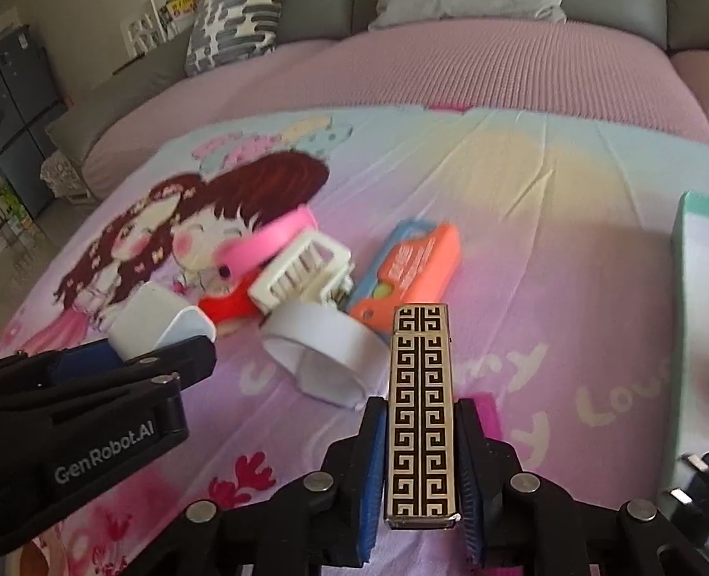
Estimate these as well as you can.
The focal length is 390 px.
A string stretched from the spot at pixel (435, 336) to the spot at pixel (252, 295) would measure 10 centimeters.
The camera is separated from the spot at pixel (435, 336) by 13 centimeters.
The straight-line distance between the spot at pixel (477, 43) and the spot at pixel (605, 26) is 38 centimeters.
